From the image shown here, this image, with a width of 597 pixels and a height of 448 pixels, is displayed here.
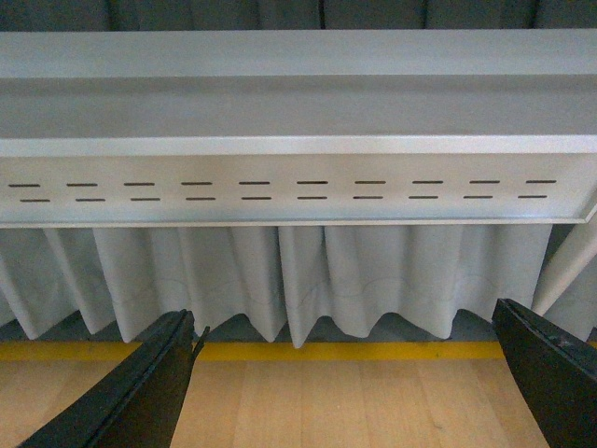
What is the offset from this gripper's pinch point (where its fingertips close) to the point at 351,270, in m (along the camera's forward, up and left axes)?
(0.621, -0.058, -0.093)

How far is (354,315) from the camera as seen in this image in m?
0.705

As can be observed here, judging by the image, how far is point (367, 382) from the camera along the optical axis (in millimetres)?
763

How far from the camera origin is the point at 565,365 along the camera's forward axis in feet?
0.242

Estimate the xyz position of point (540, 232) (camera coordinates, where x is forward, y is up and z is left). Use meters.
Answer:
(0.640, -0.008, -0.419)

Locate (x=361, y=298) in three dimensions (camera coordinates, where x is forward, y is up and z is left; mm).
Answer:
(727, -136, -122)

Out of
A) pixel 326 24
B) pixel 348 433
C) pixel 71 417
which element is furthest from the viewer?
pixel 348 433

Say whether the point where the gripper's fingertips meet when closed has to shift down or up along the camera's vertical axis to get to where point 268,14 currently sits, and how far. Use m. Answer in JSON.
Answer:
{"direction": "up", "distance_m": 0.319}

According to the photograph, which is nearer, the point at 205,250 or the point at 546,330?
the point at 546,330

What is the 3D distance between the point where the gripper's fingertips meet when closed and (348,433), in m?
0.667

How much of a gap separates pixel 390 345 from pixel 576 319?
0.362 metres

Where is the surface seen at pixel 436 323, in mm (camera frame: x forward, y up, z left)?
(666, -171, -246)

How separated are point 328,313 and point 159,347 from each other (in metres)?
0.696

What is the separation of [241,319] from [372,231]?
35.9cm

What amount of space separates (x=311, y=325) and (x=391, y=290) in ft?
0.578

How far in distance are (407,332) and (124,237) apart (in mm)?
638

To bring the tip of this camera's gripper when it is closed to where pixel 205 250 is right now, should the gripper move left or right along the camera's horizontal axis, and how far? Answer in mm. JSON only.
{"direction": "left", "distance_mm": 192}

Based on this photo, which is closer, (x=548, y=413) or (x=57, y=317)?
(x=548, y=413)

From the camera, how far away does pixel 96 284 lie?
29.65 inches

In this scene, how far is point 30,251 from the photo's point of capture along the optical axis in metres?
0.722

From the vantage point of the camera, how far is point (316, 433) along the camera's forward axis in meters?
0.665

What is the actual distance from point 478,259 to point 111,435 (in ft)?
2.513

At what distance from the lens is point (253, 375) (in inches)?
30.54

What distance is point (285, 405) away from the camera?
715 millimetres

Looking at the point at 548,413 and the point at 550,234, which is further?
the point at 550,234

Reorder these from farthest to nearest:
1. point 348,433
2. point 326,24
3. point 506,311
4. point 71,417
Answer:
1. point 348,433
2. point 326,24
3. point 506,311
4. point 71,417

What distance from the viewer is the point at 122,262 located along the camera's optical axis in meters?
0.689
